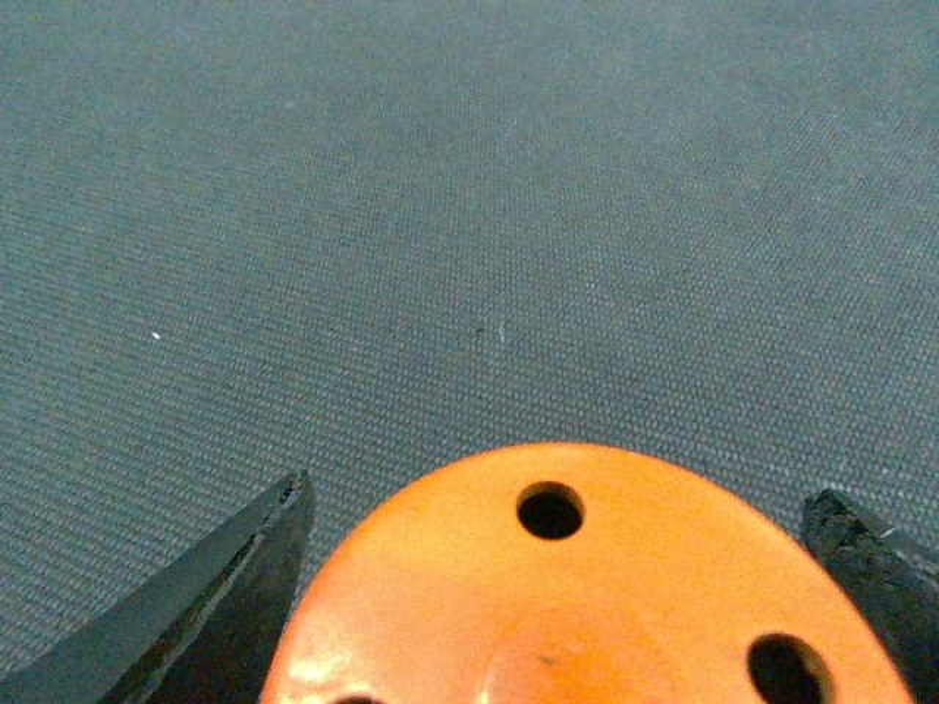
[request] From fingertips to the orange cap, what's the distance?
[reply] 3.9 centimetres.
